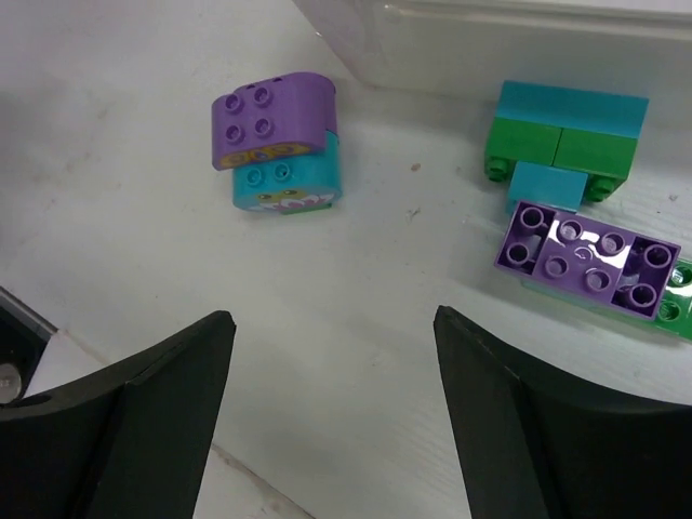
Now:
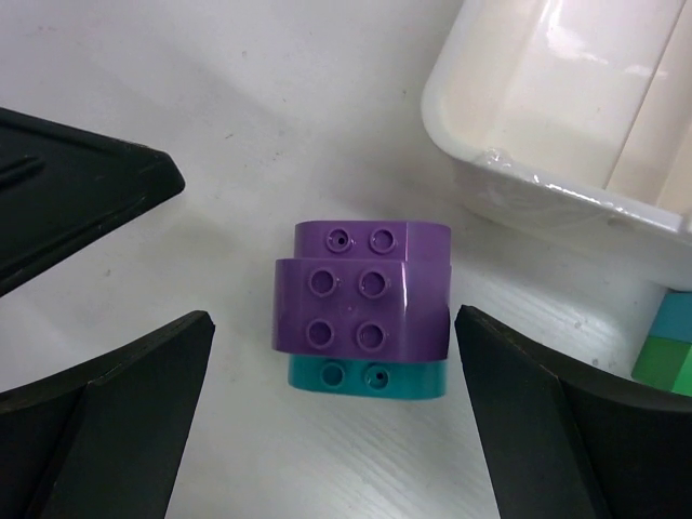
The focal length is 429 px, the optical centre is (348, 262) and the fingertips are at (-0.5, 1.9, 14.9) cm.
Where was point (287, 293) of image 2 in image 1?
[215, 118]
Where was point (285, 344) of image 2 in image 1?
[216, 150]
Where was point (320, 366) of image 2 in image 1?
[246, 172]
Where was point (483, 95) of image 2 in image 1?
out of view
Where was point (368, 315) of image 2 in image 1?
[260, 114]
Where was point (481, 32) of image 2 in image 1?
out of view
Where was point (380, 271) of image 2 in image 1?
[264, 86]
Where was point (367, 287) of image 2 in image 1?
[258, 98]
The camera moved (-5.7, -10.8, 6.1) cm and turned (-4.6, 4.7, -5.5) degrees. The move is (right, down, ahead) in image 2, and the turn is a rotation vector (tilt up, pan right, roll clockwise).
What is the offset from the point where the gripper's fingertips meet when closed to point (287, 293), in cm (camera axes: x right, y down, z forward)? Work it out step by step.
Match in image 1: (215, 118)
Lens distortion: small
Corrected for the turn = (215, 118) rotated by (4.6, -4.7, 5.5) degrees = (187, 59)
Parallax in y = 59 - 293 = -234 px
Pixels from centre = 59 - 262 = -203 px
Depth = (focal length * move down - pixels from centre * move ahead) / parallax = (429 * (-10.8) - (-203) * 6.1) / (-234) = (-4633.2 - (-1238.3)) / (-234) = -3394.9 / (-234) = 14.5 cm
Right of the camera = (x - centre x) * depth / focal length = (287 - 348) * 14.5 / 429 = -2.1 cm
Down from the camera = (y - centre y) * depth / focal length = (293 - 262) * 14.5 / 429 = 1.0 cm
Offset = (right, down, depth) - fingertips = (-2.1, 1.0, 14.5) - (-0.5, 1.9, 14.9) = (-1.6, -0.9, -0.4) cm
Would closing now pinch that exact spot? yes
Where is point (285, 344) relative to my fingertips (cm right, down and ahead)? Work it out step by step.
Match in image 1: (216, 150)
Lens distortion: small
Corrected for the turn = (216, 150) rotated by (4.6, -4.7, 5.5) degrees = (186, 94)
Parallax in y = 94 - 344 = -250 px
Pixels from centre = 94 - 262 = -168 px
Depth = (focal length * move down - pixels from centre * move ahead) / parallax = (429 * (-10.8) - (-168) * 6.1) / (-250) = (-4633.2 - (-1024.8)) / (-250) = -3608.4 / (-250) = 14.4 cm
Right of the camera = (x - centre x) * depth / focal length = (285 - 348) * 14.4 / 429 = -2.1 cm
Down from the camera = (y - centre y) * depth / focal length = (344 - 262) * 14.4 / 429 = 2.8 cm
Offset = (right, down, depth) - fingertips = (-2.1, 2.8, 14.4) - (-0.5, 1.9, 14.9) = (-1.6, 0.9, -0.5) cm
Would closing now pinch that exact spot? yes
